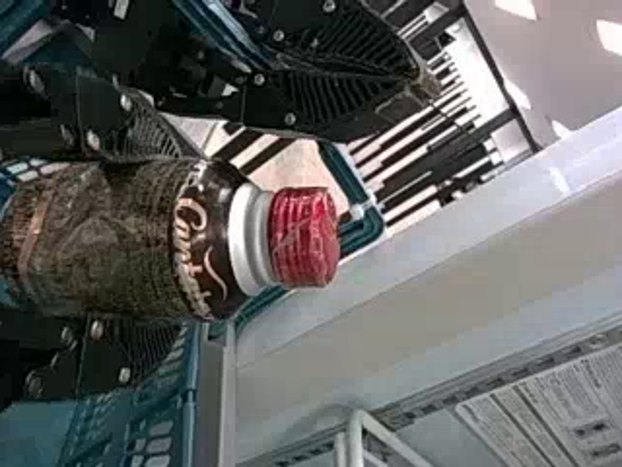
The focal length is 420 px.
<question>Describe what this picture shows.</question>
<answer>A robot gripper with black ribbed fingers holds a dark bottle with a red cap, with teal baskets and a white panel around it.</answer>
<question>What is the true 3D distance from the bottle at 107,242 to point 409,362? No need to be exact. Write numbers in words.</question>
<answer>Seventeen centimetres</answer>
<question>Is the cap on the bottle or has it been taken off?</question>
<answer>It is on</answer>
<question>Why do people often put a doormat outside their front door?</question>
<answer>People use it to wipe dirt off their shoes before going inside.</answer>
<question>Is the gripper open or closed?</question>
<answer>Closed around a bottle</answer>
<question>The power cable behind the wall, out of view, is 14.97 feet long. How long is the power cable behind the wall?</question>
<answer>The power cable is 14.97 feet long.</answer>
